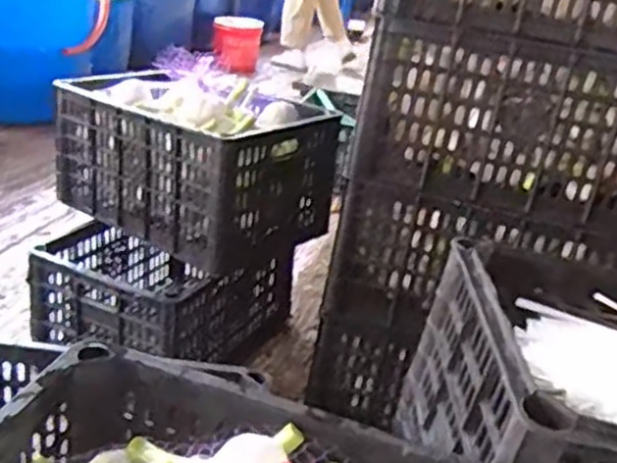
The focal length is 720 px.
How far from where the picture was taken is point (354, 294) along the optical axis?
3.538ft

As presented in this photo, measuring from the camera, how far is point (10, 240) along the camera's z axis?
5.247ft

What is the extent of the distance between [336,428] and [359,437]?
16 mm

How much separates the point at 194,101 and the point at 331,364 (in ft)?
1.578

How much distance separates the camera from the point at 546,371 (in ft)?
1.704

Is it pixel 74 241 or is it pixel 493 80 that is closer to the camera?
pixel 493 80

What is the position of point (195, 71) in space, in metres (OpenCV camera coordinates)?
(-0.191, -0.272, 1.218)

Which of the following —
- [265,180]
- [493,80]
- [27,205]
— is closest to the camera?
[493,80]

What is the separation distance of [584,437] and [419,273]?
22.30 inches

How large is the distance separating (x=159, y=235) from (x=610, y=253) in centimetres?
66.4

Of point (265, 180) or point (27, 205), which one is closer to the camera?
point (265, 180)

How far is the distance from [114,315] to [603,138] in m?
0.709

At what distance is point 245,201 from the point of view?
1107 millimetres

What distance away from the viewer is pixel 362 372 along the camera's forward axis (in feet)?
3.655

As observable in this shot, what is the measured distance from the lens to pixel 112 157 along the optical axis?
1.209 meters

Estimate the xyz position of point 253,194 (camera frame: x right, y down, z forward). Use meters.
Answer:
(-0.085, -0.057, 1.113)

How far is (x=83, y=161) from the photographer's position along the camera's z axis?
1.280 metres

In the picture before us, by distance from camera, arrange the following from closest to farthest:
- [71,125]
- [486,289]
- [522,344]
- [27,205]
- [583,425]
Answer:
[583,425]
[522,344]
[486,289]
[71,125]
[27,205]

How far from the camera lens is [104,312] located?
3.475 feet

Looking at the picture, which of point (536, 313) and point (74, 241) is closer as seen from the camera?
point (536, 313)

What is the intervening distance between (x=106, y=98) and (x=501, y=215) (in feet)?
2.280

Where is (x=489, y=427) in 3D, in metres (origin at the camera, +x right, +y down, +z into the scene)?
(0.136, 0.147, 0.551)

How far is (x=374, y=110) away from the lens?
38.33 inches
